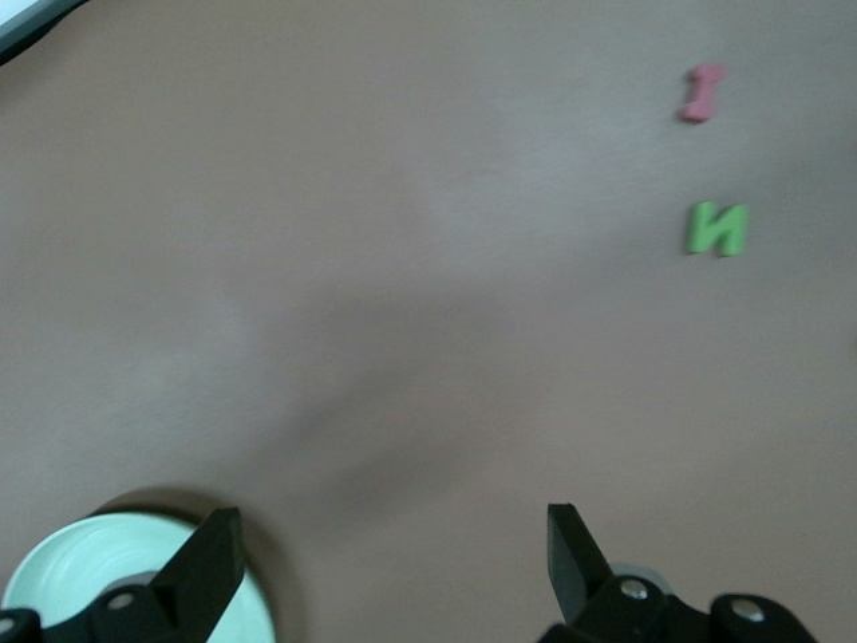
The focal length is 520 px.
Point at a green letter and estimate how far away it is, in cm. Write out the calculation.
Position in the image: (725, 231)
Opposite edges: (690, 226), (745, 232)
Span in the image = sqrt((745 - 690)^2 + (232 - 226)^2) = 55 px
Real span ≈ 3.4 cm
Depth = focal length * real span / span in the image = 520 * 3.4 / 55 = 32.1 cm
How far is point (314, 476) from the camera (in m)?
0.366
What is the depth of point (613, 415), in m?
0.349
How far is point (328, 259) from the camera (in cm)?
34.5
